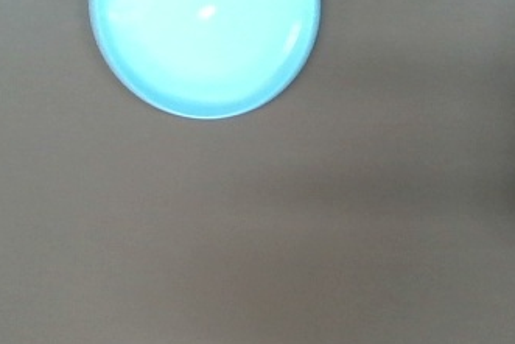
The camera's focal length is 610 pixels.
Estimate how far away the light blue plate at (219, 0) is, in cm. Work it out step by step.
Real span ≈ 18.9 cm
Edges: (89, 0), (319, 0)
Apparent span = 319 - 89 = 230 px
Depth = focal length · real span / apparent span = 610 · 18.9 / 230 = 50.1 cm
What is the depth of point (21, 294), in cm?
58.1
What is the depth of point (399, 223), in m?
0.579
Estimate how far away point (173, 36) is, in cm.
51.2
